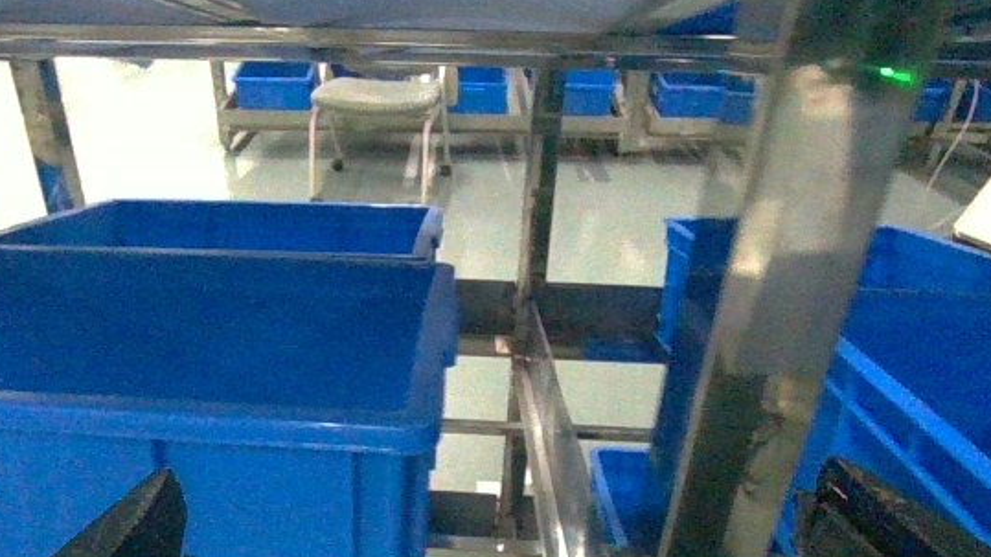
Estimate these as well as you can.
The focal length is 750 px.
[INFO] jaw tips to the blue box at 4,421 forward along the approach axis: 20.7cm.
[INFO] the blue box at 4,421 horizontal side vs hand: Left.
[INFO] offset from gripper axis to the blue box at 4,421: 20.9cm left and 14.6cm down.
